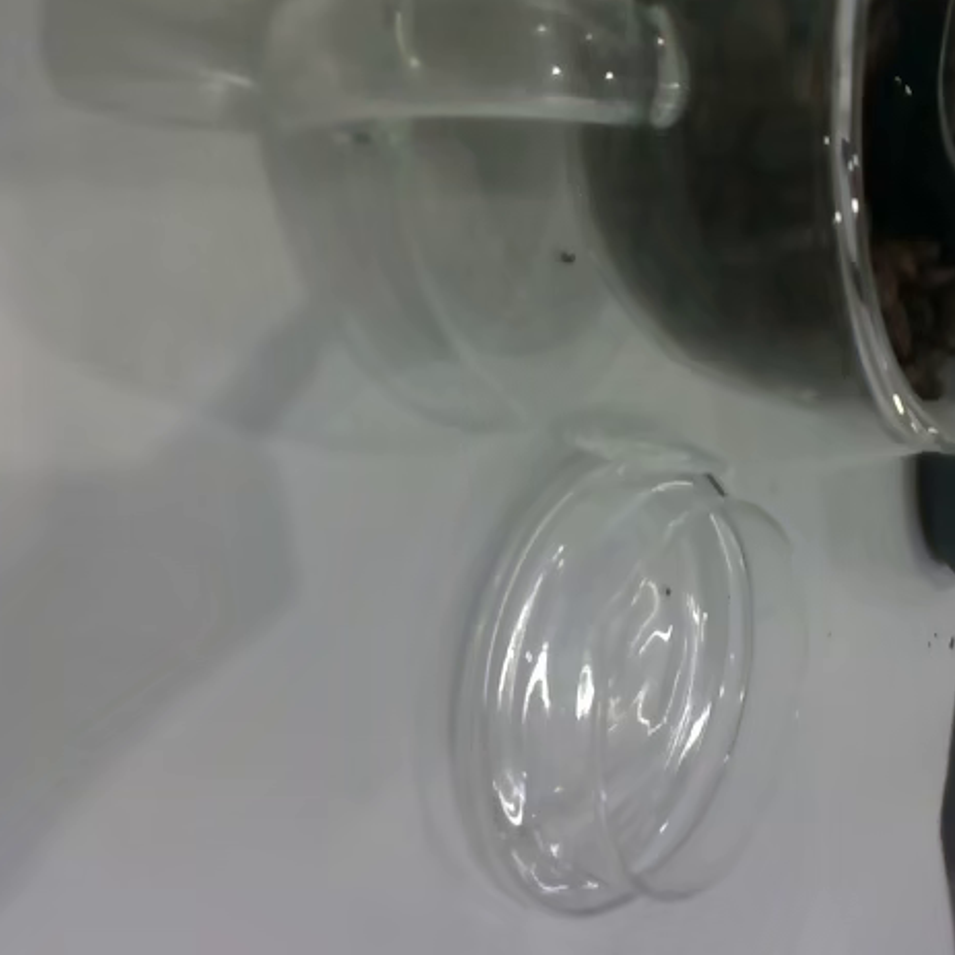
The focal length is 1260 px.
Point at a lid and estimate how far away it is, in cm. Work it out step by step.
Location: (636, 661)
Endpoints: (582, 911), (678, 451)
Apparent size = √((678 - 582)² + (911 - 451)²) = 470 px
Physical size ≈ 9.4 cm
Depth = focal length · physical size / apparent size = 1260 · 9.4 / 470 = 25.2 cm
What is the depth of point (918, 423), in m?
0.156
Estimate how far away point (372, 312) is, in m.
0.191
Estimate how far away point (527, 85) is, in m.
0.132
